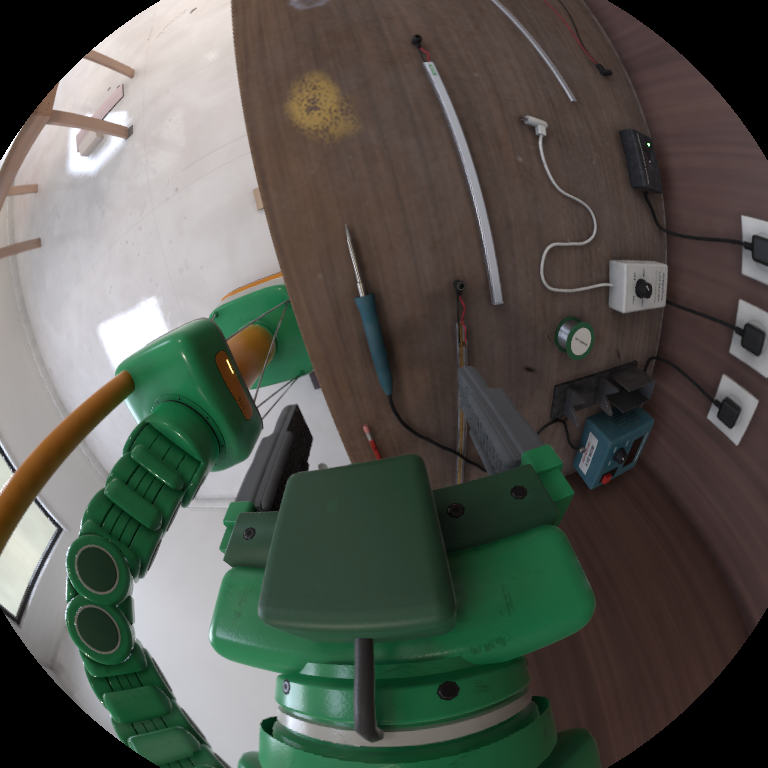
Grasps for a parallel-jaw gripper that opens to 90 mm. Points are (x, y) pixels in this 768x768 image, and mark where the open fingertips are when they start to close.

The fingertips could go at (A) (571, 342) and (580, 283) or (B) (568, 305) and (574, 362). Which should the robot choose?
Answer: B

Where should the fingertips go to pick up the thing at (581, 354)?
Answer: [[559, 359], [581, 311]]

